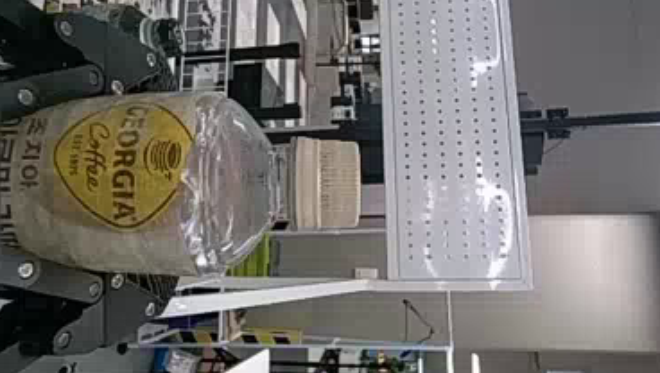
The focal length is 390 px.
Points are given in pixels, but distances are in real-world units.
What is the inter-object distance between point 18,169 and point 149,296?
0.193 ft

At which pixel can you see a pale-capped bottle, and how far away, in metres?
[128, 178], 0.097 metres

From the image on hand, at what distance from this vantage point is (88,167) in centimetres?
9.8

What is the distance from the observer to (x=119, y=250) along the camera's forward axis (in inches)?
4.05

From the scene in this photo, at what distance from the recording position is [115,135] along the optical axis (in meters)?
0.099

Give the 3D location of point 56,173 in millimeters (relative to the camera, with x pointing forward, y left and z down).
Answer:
(99, 71, -4)

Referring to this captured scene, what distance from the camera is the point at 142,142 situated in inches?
3.86

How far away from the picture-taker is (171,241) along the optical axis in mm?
101

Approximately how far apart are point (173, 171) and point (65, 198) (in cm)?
3.0

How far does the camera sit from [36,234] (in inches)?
4.07

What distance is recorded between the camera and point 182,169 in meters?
0.097

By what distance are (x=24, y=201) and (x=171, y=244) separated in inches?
1.63

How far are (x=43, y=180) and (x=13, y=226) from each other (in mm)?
17

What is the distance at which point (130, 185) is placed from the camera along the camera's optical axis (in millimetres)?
97

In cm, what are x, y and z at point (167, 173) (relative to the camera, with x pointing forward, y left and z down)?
(9.7, 4.1, -0.3)
